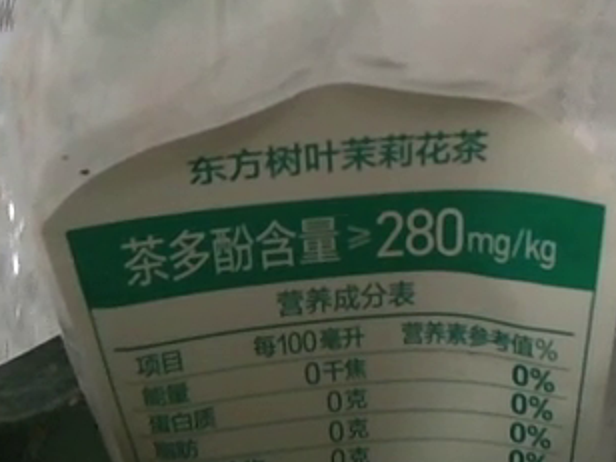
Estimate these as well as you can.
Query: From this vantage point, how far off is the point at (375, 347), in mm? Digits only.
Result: 65
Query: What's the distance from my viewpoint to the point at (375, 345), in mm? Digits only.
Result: 65
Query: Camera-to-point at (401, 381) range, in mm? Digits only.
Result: 67
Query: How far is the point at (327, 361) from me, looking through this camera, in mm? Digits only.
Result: 66
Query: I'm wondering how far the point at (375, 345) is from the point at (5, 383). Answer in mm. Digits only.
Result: 43
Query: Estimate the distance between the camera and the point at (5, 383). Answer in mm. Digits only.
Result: 87
